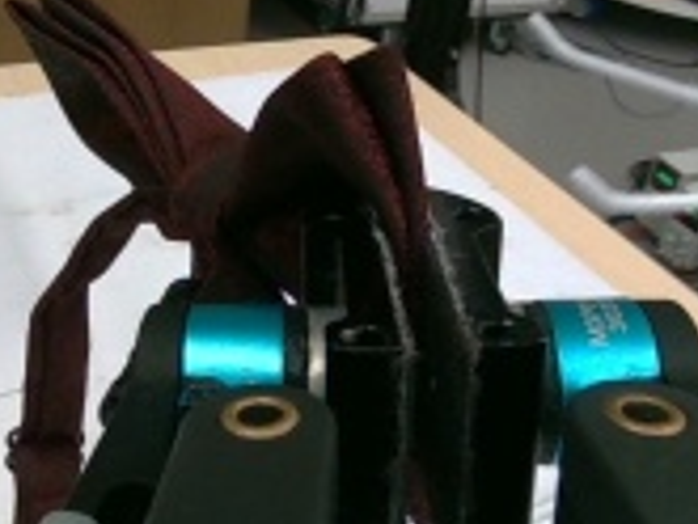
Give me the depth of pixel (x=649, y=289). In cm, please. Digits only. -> 54.2
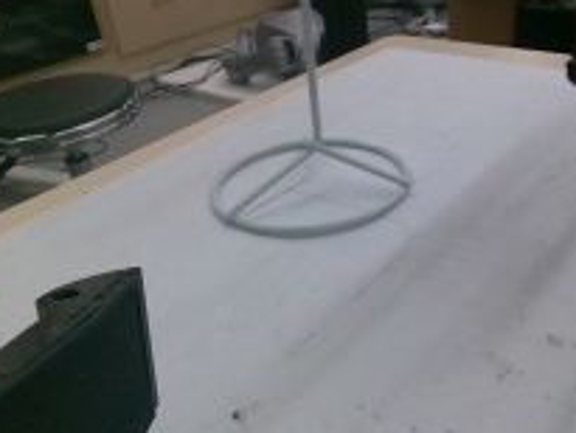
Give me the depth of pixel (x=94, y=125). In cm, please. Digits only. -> 121.7
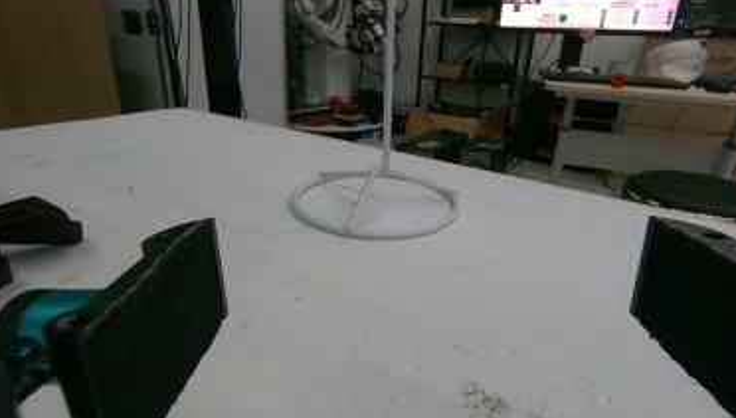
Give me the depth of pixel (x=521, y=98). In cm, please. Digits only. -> 288.0
